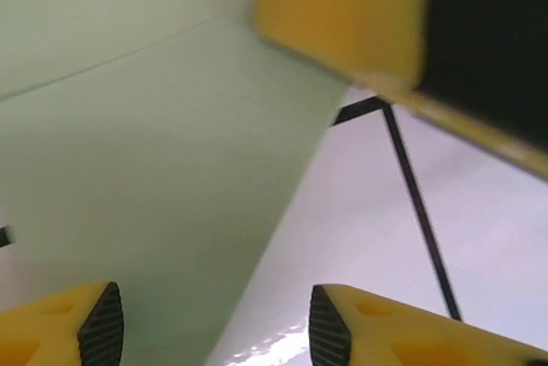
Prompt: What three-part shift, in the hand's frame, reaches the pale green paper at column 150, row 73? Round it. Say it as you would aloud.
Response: Left by one inch, up by one inch, forward by two inches

